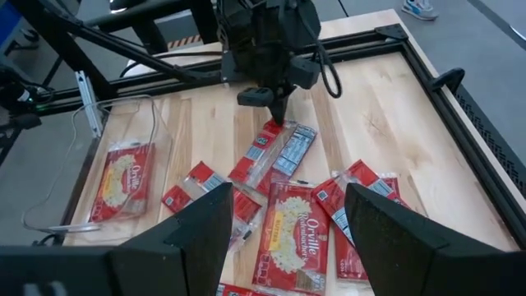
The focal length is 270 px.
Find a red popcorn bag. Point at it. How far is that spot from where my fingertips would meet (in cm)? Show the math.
Where the fingertips would meet: pixel (292, 194), depth ~ 10.9 cm
Red popcorn bag: pixel (291, 261), depth ~ 39.1 cm
Forward = object depth - fingertip depth = 39.1 - 10.9 = 28.2 cm
Right of the fingertips ~ 2.7 cm
Down from the fingertips ~ 14.8 cm
Total distance = sqrt(forward**2 + right**2 + down**2) = sqrt(28.2**2 + 2.7**2 + 14.8**2) = 32.0 cm
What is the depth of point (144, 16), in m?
0.844
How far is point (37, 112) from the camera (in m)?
0.690
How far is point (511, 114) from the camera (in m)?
1.443
